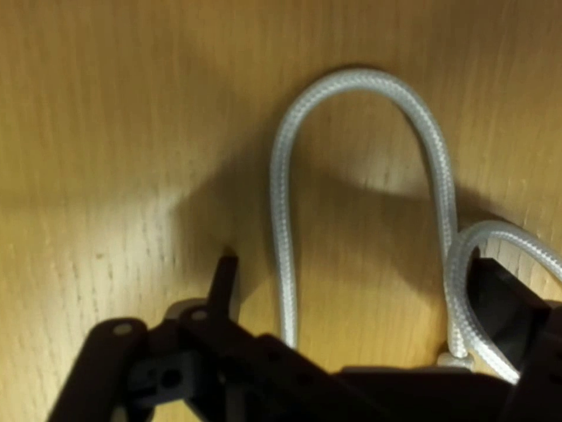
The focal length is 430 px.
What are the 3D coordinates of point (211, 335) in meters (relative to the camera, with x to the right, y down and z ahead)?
(-0.017, 0.031, 0.106)

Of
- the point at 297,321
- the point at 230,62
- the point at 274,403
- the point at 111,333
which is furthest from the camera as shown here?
the point at 297,321

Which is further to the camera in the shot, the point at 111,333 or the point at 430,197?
the point at 430,197

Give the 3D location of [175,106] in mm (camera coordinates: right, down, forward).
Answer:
(-35, -35, 142)

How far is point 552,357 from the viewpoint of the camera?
0.09 metres

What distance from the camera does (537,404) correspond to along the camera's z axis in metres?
0.08

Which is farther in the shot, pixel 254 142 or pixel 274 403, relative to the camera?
pixel 254 142

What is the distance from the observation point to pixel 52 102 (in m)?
0.14

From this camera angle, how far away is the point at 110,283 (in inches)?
6.26

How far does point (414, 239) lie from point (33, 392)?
0.532 ft

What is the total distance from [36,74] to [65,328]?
9.3 cm

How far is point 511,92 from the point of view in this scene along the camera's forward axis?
14.6 cm

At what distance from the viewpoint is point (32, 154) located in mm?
145

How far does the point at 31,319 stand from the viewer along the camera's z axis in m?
0.16

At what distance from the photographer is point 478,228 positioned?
6.08 inches

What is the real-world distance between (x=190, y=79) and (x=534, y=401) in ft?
0.41

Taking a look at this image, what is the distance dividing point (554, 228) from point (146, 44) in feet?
0.52
